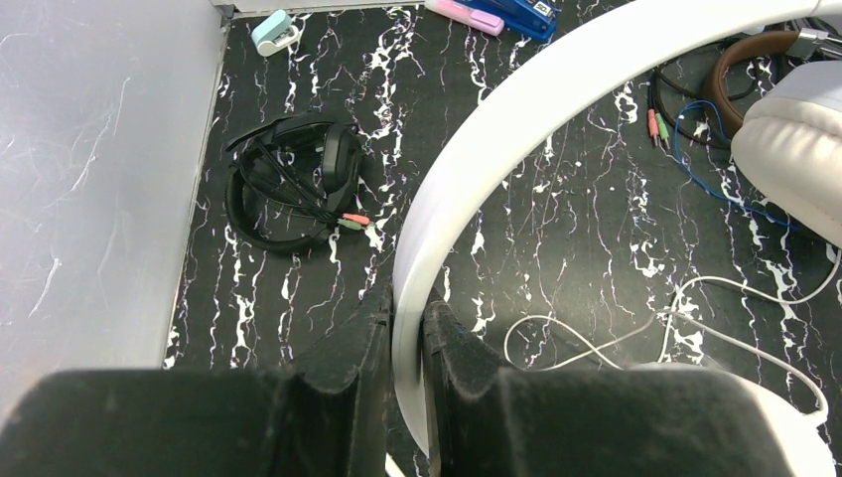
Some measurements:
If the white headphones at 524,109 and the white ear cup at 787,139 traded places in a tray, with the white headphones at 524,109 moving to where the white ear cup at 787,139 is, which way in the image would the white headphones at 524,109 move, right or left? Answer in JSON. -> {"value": "right"}
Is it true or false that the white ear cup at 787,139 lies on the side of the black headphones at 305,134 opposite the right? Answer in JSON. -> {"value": "false"}
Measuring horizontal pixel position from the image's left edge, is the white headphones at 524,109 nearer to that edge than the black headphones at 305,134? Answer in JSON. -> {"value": "no"}
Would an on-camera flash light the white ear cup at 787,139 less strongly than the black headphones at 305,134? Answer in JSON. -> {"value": "no"}
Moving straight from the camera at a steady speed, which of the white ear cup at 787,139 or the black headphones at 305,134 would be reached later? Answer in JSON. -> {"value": "the black headphones"}
